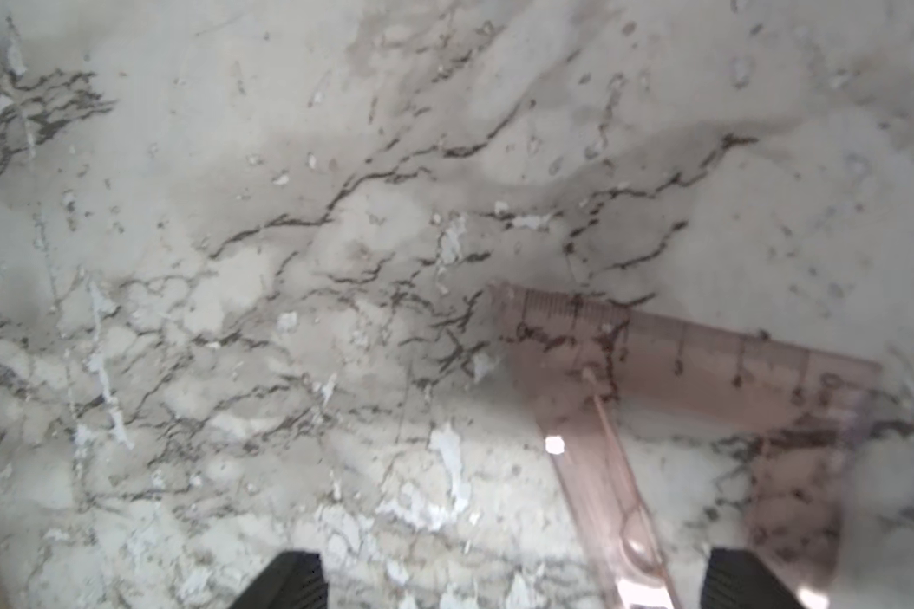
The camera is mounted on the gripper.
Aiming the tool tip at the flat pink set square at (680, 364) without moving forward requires 32 millimeters to the right and 25 millimeters up.
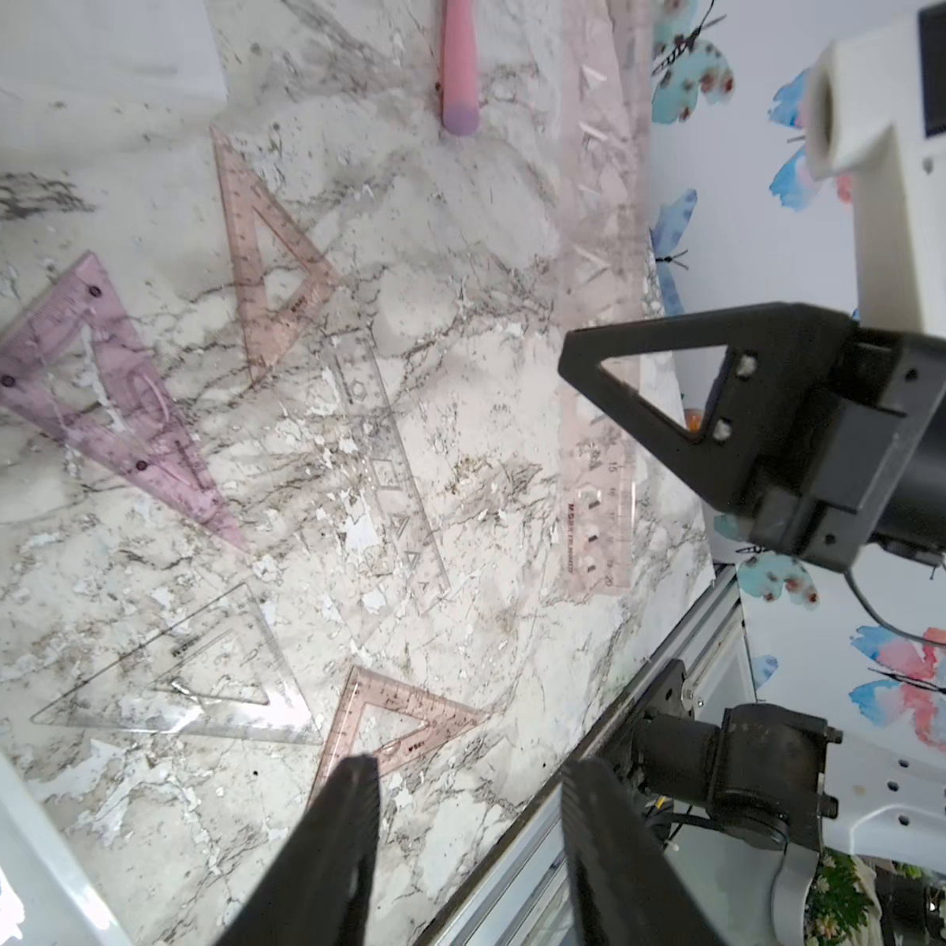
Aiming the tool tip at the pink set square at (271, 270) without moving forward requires 101 millimeters to the left and 56 millimeters up.
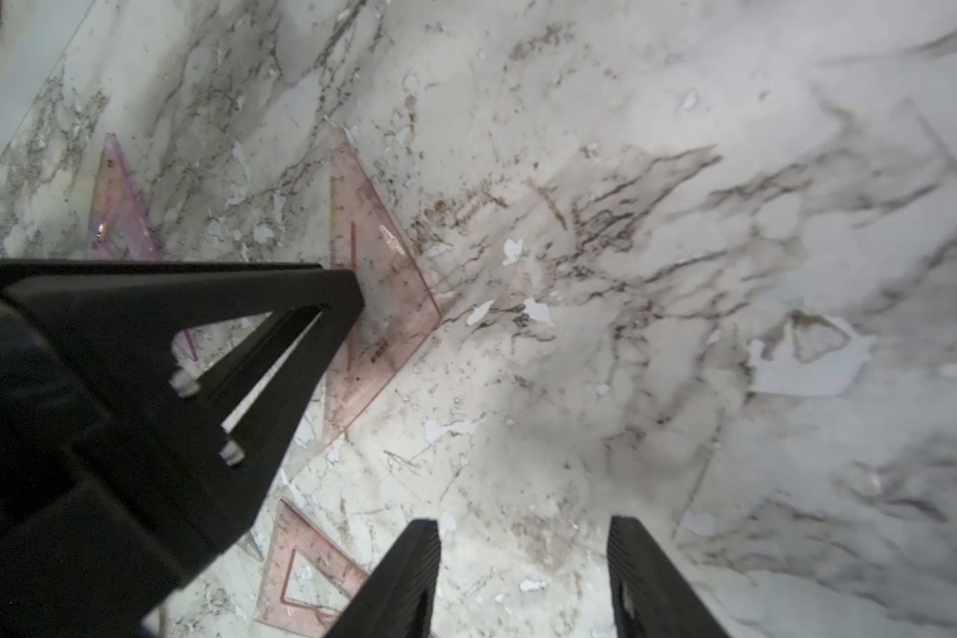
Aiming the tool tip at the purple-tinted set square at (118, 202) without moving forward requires 216 millimeters to the left and 56 millimeters up.
